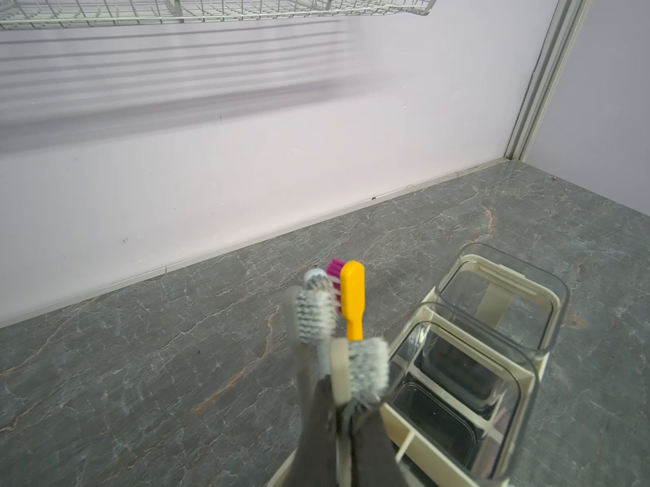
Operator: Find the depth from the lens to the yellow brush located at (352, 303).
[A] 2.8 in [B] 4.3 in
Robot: B
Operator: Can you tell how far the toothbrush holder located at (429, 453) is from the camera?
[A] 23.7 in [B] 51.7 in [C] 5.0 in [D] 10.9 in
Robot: C
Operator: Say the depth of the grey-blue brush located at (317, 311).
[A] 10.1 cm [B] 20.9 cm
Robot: A
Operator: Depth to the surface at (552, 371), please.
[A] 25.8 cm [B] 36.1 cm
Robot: A
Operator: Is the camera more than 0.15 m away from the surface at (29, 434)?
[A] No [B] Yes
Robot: B
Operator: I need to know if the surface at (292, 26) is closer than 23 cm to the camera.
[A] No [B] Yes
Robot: A
